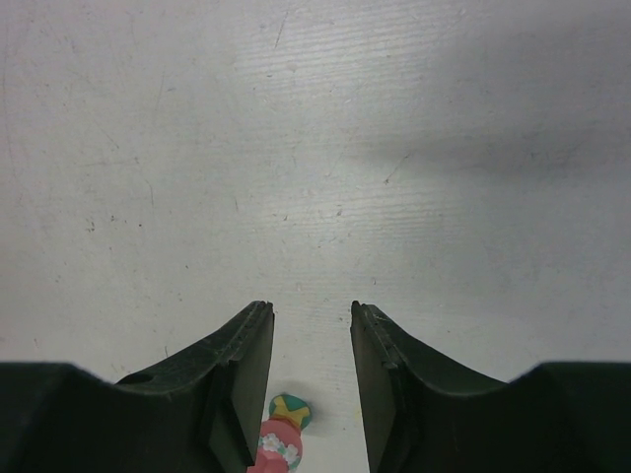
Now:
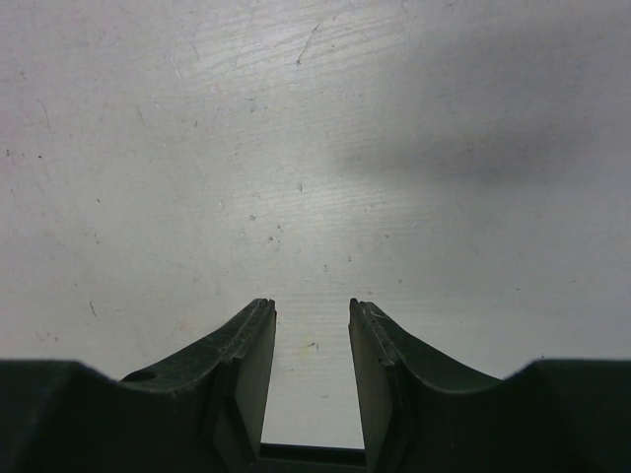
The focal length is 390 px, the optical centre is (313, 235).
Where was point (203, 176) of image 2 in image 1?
[286, 261]
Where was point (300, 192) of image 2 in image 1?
[373, 286]
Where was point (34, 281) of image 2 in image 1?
[117, 322]
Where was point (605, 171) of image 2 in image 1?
out of view
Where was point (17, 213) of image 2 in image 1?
[111, 266]
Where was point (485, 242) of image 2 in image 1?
[540, 349]
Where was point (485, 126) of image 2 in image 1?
[553, 255]
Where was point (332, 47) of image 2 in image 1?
[420, 174]
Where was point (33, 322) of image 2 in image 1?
[110, 355]
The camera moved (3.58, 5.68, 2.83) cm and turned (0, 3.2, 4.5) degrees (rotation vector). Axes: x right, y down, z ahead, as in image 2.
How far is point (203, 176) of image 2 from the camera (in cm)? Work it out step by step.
Same point in image 1: (286, 261)
Lens distortion: small
With the camera's turn undone = (286, 261) rotated by (0, -3.2, -4.5) degrees = (266, 264)
Parallax in y = 264 - 176 = 88 px
Pixels from centre = 264 - 235 = 29 px
Depth = (focal length × move down - pixels from centre × move ahead) / parallax = (390 × 5.68 - 29 × 2.83) / 88 = (2215.2 - 82.07) / 88 = 2133.13 / 88 = 24.2 cm
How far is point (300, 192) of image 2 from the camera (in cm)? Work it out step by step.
Same point in image 1: (373, 286)
Lens distortion: small
With the camera's turn undone = (373, 286) rotated by (0, -3.2, -4.5) degrees = (355, 282)
Parallax in y = 282 - 192 = 90 px
Pixels from centre = 282 - 235 = 47 px
Depth = (focal length × move down - pixels from centre × move ahead) / parallax = (390 × 5.68 - 47 × 2.83) / 90 = (2215.2 - 133.01) / 90 = 2082.19 / 90 = 23.1 cm
